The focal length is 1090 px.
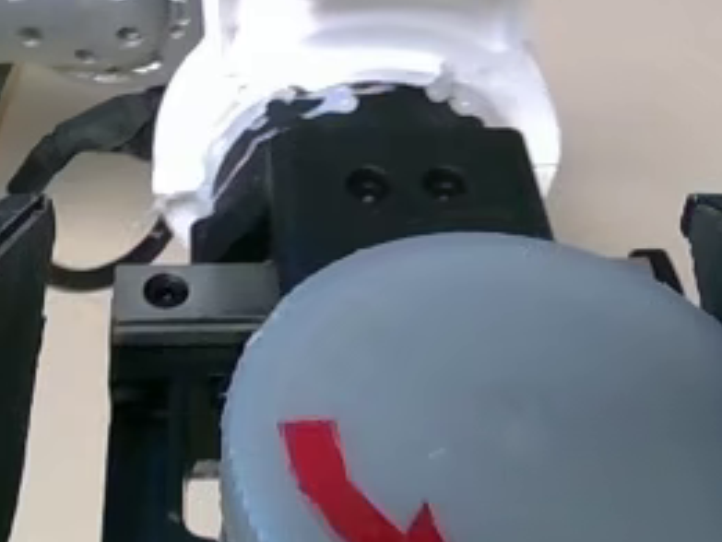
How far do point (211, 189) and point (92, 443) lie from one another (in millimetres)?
165

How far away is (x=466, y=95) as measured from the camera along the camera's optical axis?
17.1cm

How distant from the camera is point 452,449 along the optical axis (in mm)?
96

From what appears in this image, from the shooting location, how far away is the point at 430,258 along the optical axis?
0.109m

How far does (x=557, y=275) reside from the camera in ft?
0.355

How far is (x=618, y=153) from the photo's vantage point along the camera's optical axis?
0.410 m

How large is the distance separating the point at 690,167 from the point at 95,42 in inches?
10.24

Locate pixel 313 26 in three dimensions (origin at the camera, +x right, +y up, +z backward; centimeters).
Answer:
(-0.8, 3.8, -16.8)

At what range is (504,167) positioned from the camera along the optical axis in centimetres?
15.5

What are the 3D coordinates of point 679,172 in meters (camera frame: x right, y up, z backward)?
(0.114, 0.036, -0.401)

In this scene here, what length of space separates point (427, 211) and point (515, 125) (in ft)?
0.110

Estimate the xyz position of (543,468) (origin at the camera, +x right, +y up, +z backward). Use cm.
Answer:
(1.5, -1.6, -9.5)

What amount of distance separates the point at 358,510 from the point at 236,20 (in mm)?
100

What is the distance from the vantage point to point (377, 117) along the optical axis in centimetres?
16.3

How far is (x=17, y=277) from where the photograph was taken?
0.111m

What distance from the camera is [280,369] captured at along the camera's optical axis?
3.98 inches

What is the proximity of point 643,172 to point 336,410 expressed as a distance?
0.324m

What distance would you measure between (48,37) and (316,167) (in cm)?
8.4
